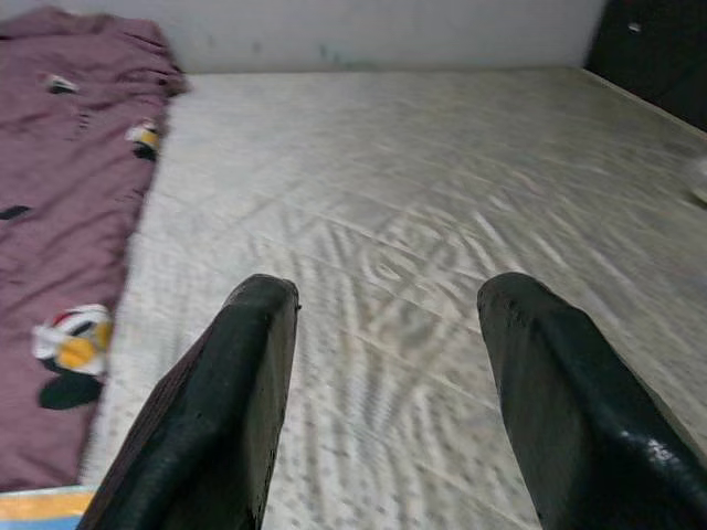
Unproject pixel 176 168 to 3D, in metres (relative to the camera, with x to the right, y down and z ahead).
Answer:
(-0.328, -0.170, 0.821)

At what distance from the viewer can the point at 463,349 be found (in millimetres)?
530

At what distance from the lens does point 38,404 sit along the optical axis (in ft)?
1.414

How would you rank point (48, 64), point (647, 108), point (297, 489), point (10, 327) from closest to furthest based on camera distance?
1. point (297, 489)
2. point (10, 327)
3. point (48, 64)
4. point (647, 108)

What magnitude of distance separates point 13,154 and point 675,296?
107.6cm

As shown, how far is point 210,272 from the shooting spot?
611 millimetres

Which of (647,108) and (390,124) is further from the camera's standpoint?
(647,108)

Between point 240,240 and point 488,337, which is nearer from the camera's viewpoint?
point 488,337

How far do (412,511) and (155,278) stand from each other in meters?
0.426

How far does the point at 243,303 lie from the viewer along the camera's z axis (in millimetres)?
80

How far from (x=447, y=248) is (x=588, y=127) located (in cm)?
64.8

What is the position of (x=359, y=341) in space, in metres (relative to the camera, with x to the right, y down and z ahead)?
(0.006, 0.096, 0.533)

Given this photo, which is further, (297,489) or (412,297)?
(412,297)

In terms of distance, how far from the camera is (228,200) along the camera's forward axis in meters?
0.747

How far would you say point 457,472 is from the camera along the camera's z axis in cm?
41.9

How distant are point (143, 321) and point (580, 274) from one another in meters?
0.596

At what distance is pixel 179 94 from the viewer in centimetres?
107.8

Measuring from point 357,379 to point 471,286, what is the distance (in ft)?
0.722

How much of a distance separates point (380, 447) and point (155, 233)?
1.506ft

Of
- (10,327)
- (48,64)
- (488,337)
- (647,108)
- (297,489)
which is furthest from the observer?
(647,108)

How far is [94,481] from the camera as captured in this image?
397mm

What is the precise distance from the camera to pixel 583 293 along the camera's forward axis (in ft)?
2.025

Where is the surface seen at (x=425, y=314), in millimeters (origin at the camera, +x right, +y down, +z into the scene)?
(90, 68, 571)
